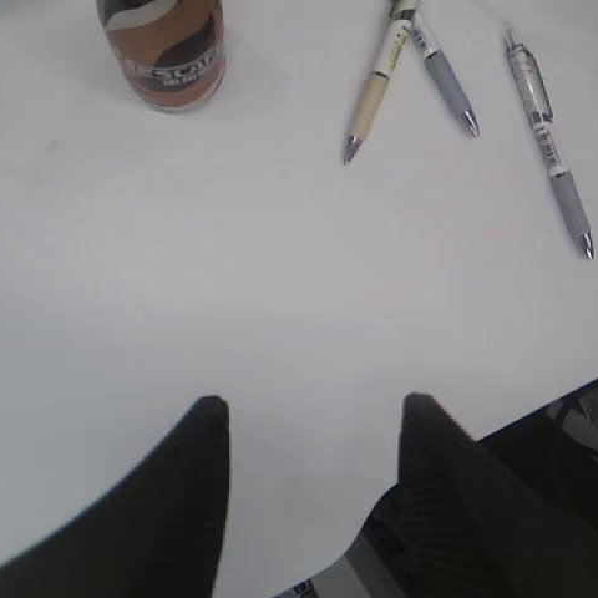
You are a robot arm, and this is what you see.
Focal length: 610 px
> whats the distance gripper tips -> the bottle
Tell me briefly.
The distance separating the bottle from the fingertips is 219 millimetres.
